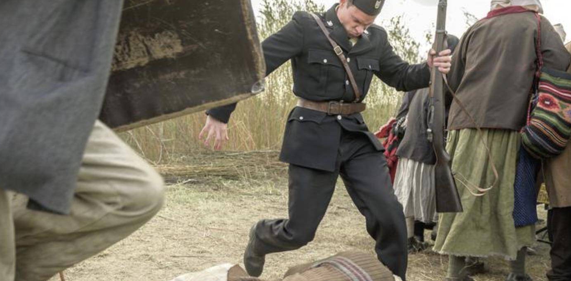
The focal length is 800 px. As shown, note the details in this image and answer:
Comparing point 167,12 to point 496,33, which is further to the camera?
point 496,33

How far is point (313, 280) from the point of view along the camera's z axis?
3018mm

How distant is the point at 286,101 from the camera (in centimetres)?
969

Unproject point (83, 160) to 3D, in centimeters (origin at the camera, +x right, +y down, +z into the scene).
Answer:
(-54, 5, 213)

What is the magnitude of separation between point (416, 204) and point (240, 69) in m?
3.54

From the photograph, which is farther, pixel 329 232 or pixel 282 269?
pixel 329 232

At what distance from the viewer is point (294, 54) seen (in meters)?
4.44

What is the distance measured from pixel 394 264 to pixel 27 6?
278cm

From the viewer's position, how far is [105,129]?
2228 mm

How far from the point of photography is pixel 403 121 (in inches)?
254

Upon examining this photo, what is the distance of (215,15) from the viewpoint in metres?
2.81

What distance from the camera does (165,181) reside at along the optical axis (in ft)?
28.0

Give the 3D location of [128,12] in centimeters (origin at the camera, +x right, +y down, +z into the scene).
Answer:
(-55, -45, 279)

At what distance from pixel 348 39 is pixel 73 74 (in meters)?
2.76

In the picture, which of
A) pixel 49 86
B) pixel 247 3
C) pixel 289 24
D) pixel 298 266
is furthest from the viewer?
pixel 289 24

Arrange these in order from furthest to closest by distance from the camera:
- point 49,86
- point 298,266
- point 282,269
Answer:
point 282,269 → point 298,266 → point 49,86

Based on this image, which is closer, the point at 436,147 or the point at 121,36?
the point at 121,36

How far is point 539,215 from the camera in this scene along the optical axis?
7.79 metres

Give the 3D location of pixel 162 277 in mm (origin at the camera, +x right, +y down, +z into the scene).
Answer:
(-759, 846, 4929)

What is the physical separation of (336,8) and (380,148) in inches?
33.9

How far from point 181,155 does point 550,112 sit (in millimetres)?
5368

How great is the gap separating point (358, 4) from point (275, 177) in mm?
4816

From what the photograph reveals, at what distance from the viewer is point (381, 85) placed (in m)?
10.0
